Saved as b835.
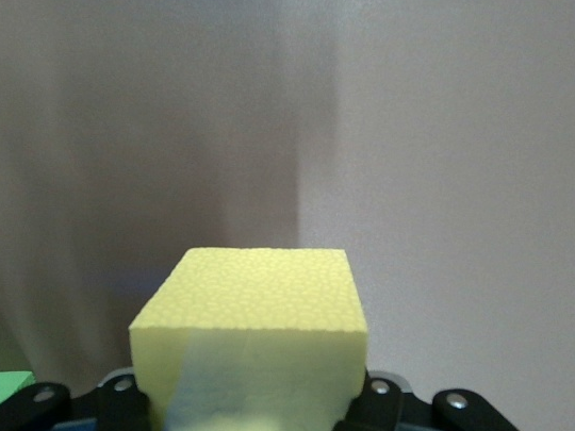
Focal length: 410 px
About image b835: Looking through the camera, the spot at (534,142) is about 229 mm away.
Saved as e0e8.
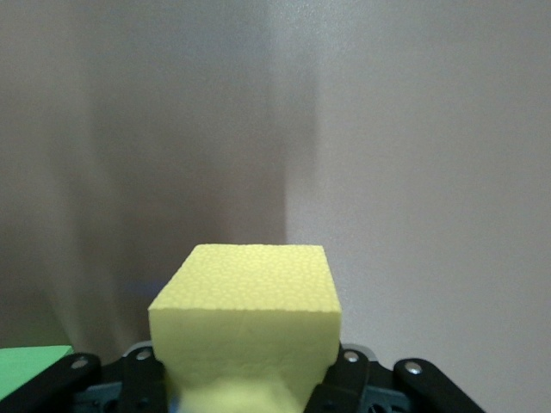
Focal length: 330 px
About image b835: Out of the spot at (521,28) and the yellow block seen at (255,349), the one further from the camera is the spot at (521,28).
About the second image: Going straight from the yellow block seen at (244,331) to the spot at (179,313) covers 21 mm.
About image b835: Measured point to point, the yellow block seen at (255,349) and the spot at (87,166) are 173 mm apart.
